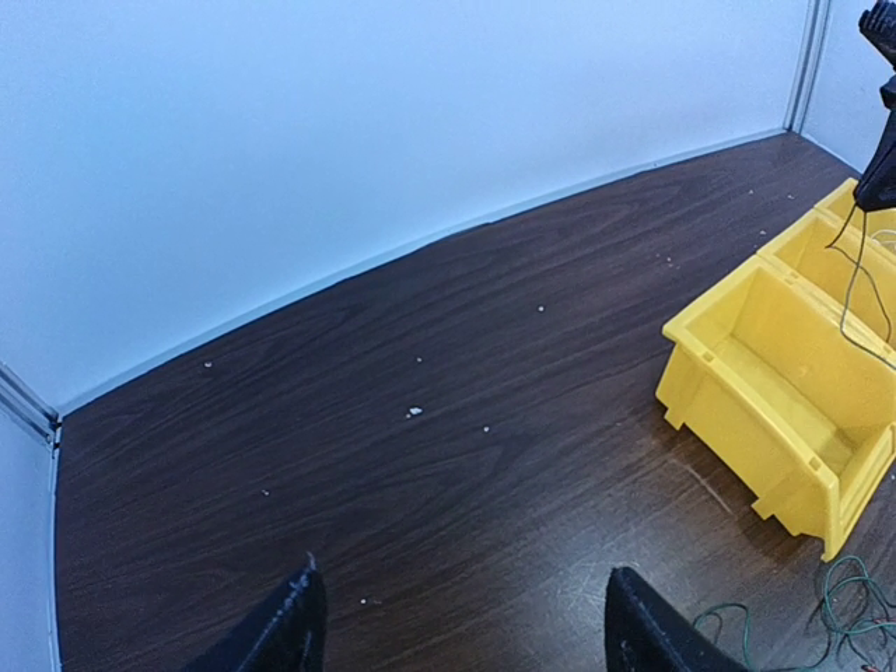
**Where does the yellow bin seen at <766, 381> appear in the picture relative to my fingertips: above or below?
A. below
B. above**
B

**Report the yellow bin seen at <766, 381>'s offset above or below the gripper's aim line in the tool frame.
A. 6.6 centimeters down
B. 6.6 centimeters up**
A

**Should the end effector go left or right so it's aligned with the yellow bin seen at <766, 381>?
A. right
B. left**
A

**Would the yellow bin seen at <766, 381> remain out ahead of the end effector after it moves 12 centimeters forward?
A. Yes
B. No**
A

